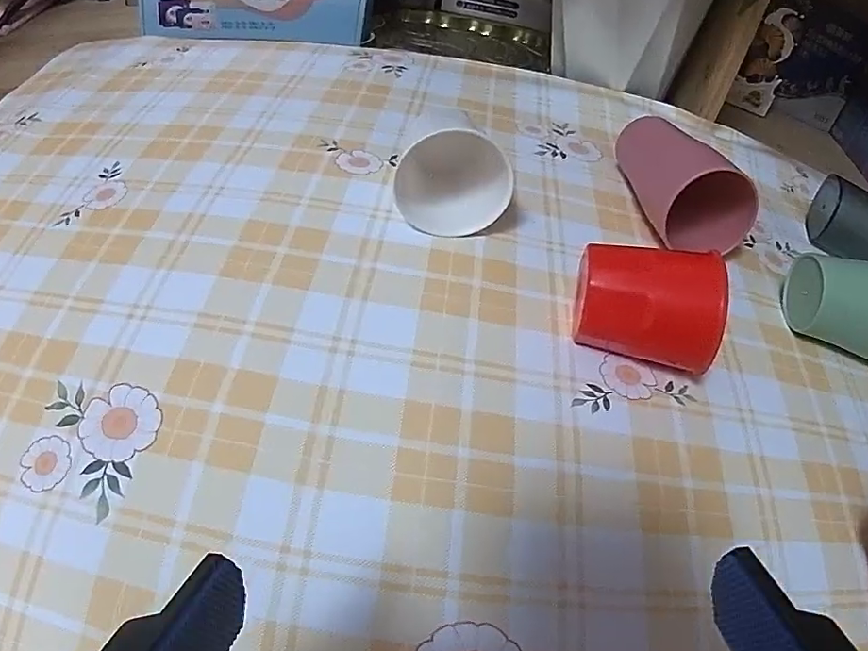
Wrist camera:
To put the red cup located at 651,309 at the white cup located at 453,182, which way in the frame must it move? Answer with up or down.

up

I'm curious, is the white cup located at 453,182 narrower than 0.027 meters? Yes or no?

No.

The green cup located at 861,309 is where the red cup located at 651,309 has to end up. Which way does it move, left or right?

right

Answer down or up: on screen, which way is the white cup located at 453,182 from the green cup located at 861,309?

up

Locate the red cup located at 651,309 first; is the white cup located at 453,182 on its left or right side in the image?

left

